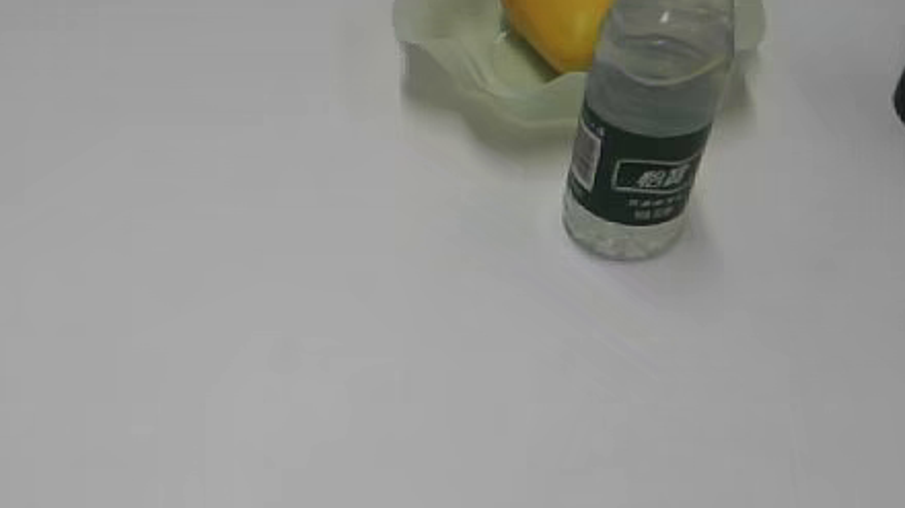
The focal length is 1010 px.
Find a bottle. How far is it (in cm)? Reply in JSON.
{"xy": [663, 62], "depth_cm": 40.8}
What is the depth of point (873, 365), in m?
0.44
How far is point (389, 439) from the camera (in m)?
0.41
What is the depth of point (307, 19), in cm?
62.4
